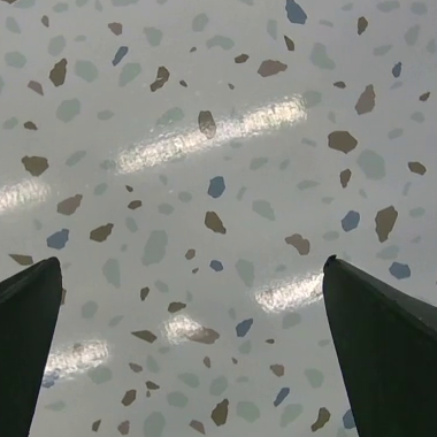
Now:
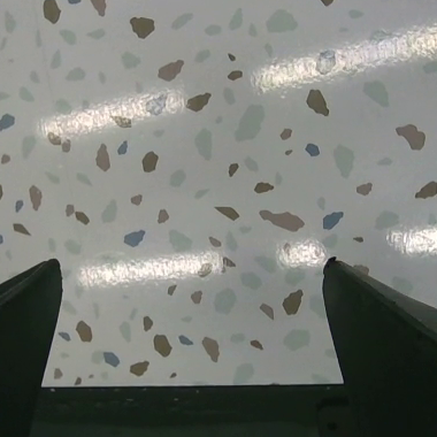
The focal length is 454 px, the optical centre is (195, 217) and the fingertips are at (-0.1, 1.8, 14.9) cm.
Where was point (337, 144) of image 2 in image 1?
[238, 258]
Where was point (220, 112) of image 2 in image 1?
[124, 240]
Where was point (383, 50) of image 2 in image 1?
[262, 174]
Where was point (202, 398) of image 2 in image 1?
out of view
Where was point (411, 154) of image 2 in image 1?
[300, 259]
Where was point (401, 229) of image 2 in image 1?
[305, 326]
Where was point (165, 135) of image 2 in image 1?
[71, 268]
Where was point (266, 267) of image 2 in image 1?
[190, 383]
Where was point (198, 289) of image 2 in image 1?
[124, 419]
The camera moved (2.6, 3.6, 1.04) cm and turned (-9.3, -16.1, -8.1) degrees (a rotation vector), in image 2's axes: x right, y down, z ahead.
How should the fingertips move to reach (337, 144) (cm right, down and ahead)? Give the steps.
Match in image 1: (238, 258)
Lens distortion: small
Corrected for the turn = (238, 258) rotated by (9.3, 16.1, 8.1) degrees = (372, 200)
Parallax in y = 200 − 144 = 56 px
Pixels from centre = 200 − 217 = -17 px
Depth = (focal length × move down − pixels from centre × move ahead) ÷ parallax = (454 × 3.6 − (-17) × 1.04) ÷ 56 = (1634.4 − (-17.68)) ÷ 56 = 1652.08 ÷ 56 = 29.5 cm
Right of the camera = (x − centre x) × depth ÷ focal length = (337 − 195) × 29.5 ÷ 454 = 9.2 cm
Down from the camera = (y − centre y) × depth ÷ focal length = (144 − 217) × 29.5 ÷ 454 = -4.7 cm
Offset = (right, down, depth) − fingertips = (9.2, -4.7, 29.5) − (-0.1, 1.8, 14.9) = (9.3, -6.5, 14.6) cm
Between the fingers? no
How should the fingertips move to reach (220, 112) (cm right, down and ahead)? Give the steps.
Match in image 1: (124, 240)
Lens distortion: small
Corrected for the turn = (124, 240) rotated by (9.3, 16.1, 8.1) degrees = (255, 165)
Parallax in y = 165 − 112 = 53 px
Pixels from centre = 165 − 217 = -52 px
Depth = (focal length × move down − pixels from centre × move ahead) ÷ parallax = (454 × 3.6 − (-52) × 1.04) ÷ 53 = (1634.4 − (-54.08)) ÷ 53 = 1688.48 ÷ 53 = 31.9 cm
Right of the camera = (x − centre x) × depth ÷ focal length = (220 − 195) × 31.9 ÷ 454 = 1.8 cm
Down from the camera = (y − centre y) × depth ÷ focal length = (112 − 217) × 31.9 ÷ 454 = -7.4 cm
Offset = (right, down, depth) − fingertips = (1.8, -7.4, 31.9) − (-0.1, 1.8, 14.9) = (1.9, -9.2, 17.0) cm
Between the fingers? no
